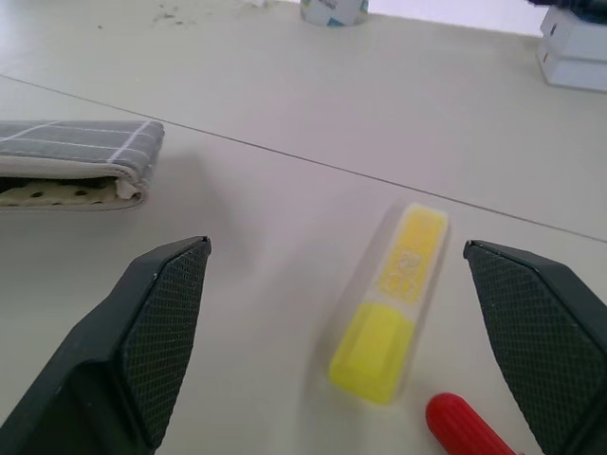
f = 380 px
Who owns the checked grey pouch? The photo can't tell me who owns the pouch.
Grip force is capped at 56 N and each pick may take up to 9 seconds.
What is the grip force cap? The grip force is capped at 56 N.
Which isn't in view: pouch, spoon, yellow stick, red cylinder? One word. Spoon
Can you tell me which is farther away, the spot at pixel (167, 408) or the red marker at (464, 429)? the red marker at (464, 429)
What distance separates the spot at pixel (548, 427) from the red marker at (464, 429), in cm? roughly 6.4 centimeters
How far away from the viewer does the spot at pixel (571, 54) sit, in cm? roughly 35.0 centimeters
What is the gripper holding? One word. Nothing
